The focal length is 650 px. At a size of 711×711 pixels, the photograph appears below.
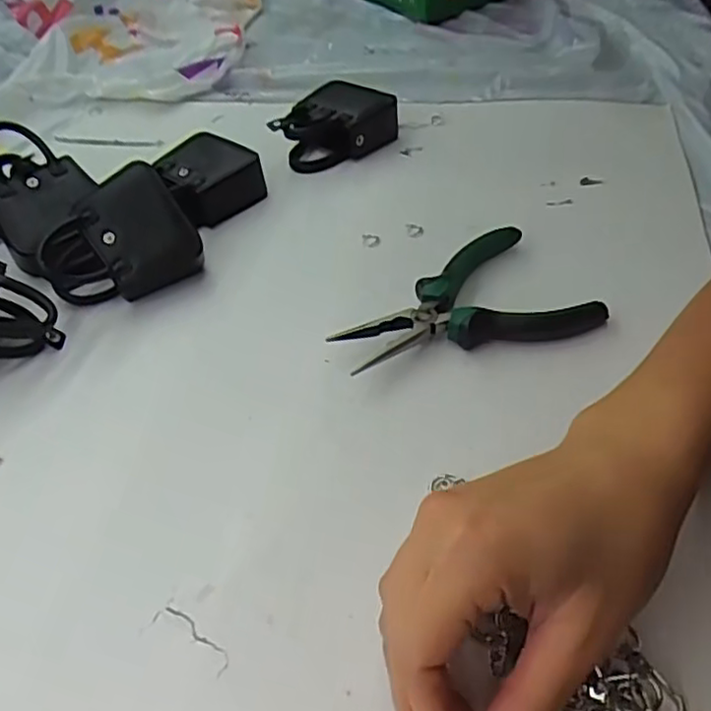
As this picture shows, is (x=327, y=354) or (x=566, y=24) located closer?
(x=327, y=354)

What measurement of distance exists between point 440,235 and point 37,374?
0.942 ft

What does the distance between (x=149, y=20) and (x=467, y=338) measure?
0.67 metres

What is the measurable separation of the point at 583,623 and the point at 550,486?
0.04 metres

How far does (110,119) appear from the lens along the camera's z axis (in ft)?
2.11

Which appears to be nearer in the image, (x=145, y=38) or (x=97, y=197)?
(x=97, y=197)

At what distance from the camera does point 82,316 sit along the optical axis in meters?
0.43

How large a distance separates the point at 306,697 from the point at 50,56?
70.5cm

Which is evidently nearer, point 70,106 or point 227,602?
point 227,602

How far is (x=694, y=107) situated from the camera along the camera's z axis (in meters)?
0.55

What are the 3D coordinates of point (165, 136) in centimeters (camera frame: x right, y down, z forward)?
(-17.4, -20.2, 59.9)

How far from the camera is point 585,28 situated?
692 mm

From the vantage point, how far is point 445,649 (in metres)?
0.20

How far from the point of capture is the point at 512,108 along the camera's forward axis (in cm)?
59.5

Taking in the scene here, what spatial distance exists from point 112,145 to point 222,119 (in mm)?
104

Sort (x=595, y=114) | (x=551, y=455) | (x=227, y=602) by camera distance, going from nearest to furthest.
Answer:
(x=551, y=455) < (x=227, y=602) < (x=595, y=114)

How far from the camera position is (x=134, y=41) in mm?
785

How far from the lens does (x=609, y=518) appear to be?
8.21 inches

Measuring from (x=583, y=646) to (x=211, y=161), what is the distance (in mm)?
434

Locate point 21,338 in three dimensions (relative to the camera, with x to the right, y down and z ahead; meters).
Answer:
(-0.207, -0.011, 0.403)

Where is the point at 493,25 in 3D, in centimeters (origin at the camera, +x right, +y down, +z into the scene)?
(15.5, -37.1, 73.0)

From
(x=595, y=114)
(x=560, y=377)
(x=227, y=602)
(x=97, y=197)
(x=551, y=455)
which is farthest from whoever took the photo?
(x=595, y=114)

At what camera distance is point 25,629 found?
0.29 meters
